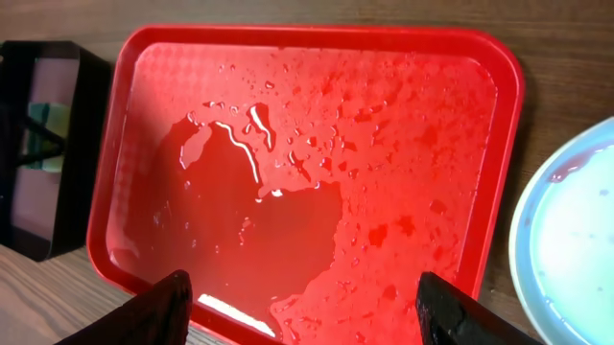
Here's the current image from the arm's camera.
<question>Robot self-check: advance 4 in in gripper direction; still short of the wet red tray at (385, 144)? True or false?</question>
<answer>True.</answer>
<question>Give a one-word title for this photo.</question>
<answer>Droplets</answer>
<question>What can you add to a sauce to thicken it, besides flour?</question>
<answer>Cornstarch mixed with water</answer>
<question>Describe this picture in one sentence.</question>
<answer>A wet red tray sits on a wooden surface between a black container on the left and a pale round dish on the right, with two dark gripper fingers at the bottom edge.</answer>
